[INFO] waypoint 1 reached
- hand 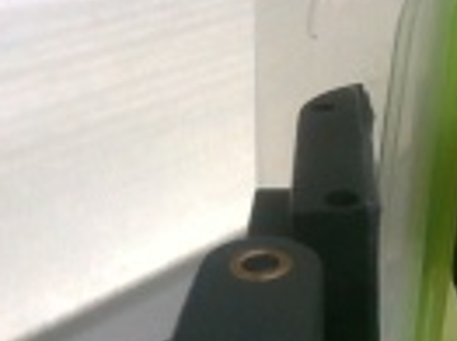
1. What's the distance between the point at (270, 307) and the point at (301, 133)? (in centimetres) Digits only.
3.6
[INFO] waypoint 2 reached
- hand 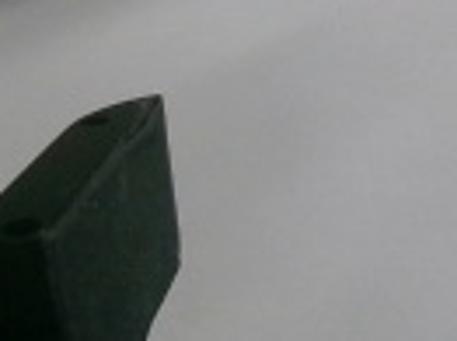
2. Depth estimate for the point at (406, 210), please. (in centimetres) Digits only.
22.3
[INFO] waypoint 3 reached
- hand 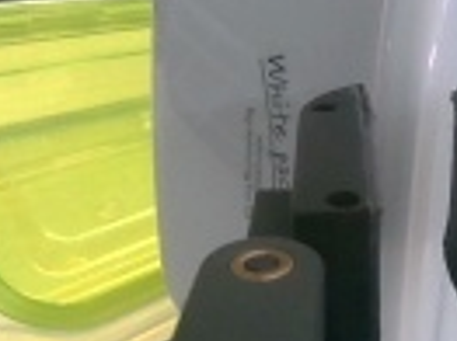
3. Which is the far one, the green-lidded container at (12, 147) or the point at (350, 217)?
green-lidded container at (12, 147)
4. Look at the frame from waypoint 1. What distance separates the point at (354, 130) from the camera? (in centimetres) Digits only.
10.1
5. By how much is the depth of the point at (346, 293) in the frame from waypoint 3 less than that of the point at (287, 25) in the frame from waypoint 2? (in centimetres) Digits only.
16.0
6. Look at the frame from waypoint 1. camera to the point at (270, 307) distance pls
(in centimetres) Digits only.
7.1
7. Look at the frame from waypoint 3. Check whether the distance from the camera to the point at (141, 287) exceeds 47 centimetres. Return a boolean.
False
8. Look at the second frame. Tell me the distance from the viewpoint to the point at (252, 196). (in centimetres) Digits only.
21.8
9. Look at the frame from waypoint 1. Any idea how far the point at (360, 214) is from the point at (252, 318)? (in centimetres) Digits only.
1.9
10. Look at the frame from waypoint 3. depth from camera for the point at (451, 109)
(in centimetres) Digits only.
10.6
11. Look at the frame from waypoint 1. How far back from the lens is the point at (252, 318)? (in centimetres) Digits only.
7.0
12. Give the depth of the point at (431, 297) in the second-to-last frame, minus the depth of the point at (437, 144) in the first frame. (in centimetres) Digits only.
11.6
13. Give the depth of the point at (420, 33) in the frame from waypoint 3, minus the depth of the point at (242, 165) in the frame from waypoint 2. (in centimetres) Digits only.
-11.8
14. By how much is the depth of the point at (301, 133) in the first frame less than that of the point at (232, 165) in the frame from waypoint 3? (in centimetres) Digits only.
4.9
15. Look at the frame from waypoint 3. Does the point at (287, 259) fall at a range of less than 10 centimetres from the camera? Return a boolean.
True
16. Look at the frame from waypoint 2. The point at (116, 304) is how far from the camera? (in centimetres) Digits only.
9.1
